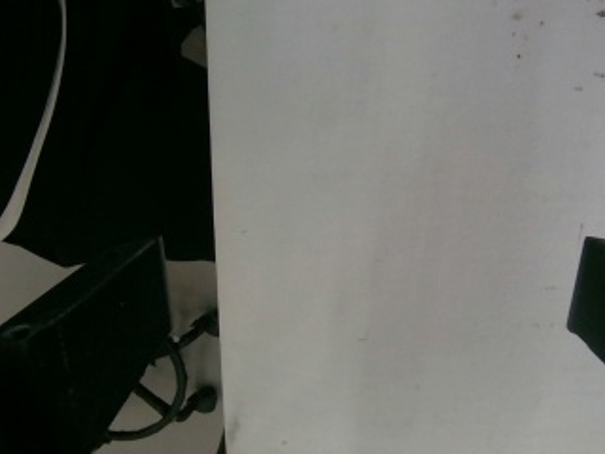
camera to the spot at pixel [46, 70] distance pls
=> 33 centimeters.
What's the as-the-crow-flies distance from the spot at pixel [384, 137] to the spot at pixel [99, 55]?
=> 26 centimeters.
Would you say the spot at pixel [99, 55] sits under 20 centimeters away from the camera?
=> No.
From where this photo was taken, how far away is the spot at pixel [507, 201]?
=> 25 centimeters.
Now determine: the spot at pixel [197, 303] or the spot at pixel [252, 97], which is farther from the camera?
=> The spot at pixel [197, 303].
